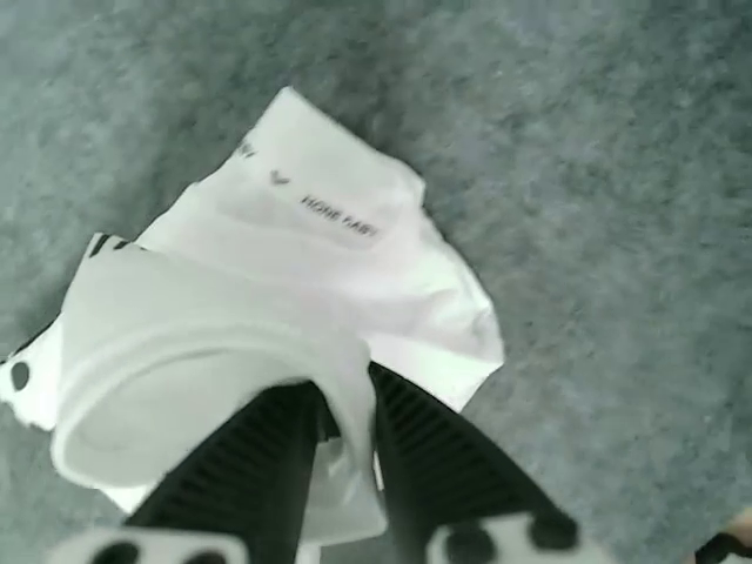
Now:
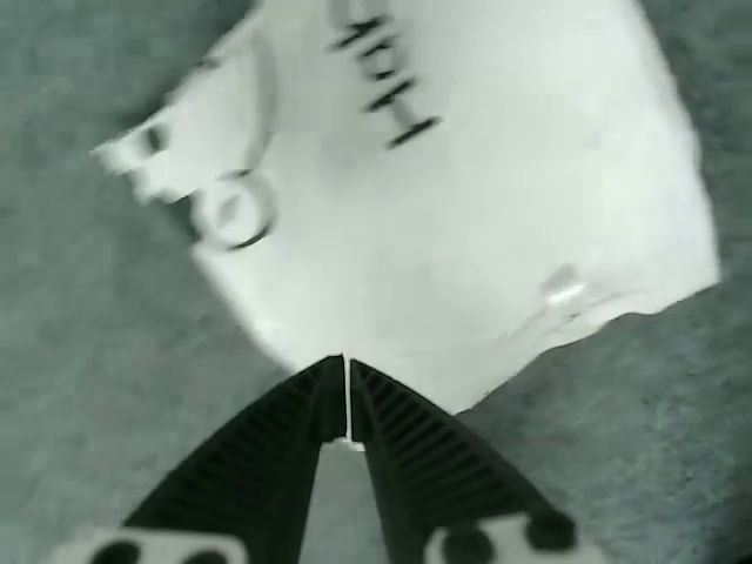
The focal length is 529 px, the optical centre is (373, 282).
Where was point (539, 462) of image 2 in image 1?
out of view
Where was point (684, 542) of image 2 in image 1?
out of view
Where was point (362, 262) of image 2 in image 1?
hidden
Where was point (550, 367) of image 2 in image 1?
hidden
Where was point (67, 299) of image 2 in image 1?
out of view
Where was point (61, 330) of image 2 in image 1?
out of view
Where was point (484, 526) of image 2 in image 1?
on the gripper
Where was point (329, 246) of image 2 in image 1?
hidden
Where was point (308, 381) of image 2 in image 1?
on the gripper
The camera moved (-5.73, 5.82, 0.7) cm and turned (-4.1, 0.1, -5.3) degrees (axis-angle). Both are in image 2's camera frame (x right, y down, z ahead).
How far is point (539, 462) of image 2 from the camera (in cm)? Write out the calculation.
In image 1: out of view, so can't triangulate
Estimated depth ≈ 23.6 cm
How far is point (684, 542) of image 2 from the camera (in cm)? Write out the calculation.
In image 1: out of view, so can't triangulate
Estimated depth ≈ 24.4 cm
